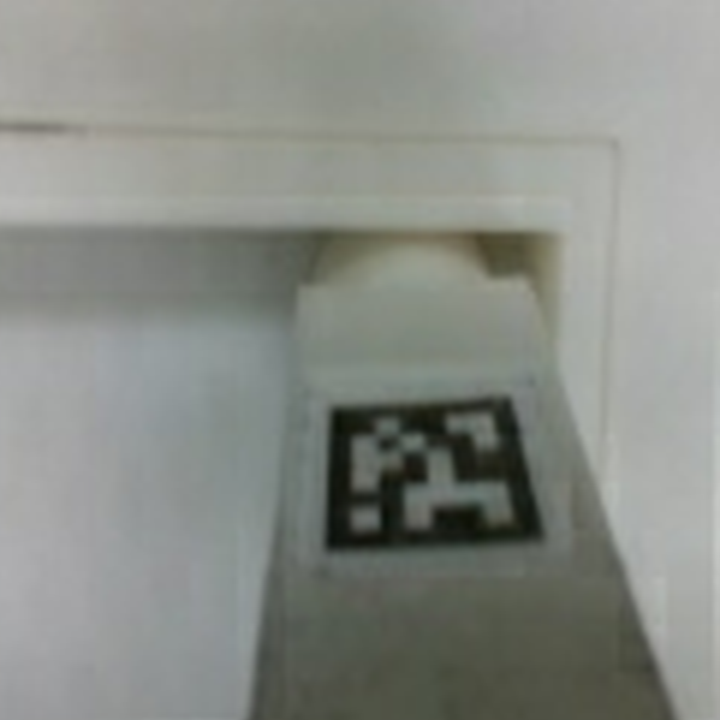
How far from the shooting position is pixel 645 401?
0.132 meters

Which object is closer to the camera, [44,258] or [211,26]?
[211,26]

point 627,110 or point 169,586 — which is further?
point 169,586

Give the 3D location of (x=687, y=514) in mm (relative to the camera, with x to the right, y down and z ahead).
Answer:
(47, 13, 135)

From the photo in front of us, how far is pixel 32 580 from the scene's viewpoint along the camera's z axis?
0.163 m

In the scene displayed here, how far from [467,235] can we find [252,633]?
64 mm

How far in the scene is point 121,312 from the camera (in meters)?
0.155

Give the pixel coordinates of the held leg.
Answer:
(443, 508)

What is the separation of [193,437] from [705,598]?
8.3cm

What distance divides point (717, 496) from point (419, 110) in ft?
0.176

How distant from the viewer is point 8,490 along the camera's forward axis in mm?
160

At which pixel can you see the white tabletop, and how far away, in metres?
[74, 92], 0.122 metres

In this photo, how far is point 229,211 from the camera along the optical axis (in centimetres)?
12.6

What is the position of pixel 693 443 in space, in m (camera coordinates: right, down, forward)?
(0.047, 0.007, 0.133)

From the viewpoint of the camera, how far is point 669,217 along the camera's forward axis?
12.7cm

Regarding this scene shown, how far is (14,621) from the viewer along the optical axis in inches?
6.47

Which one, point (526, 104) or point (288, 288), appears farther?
point (288, 288)

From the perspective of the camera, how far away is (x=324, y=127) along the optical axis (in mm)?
124
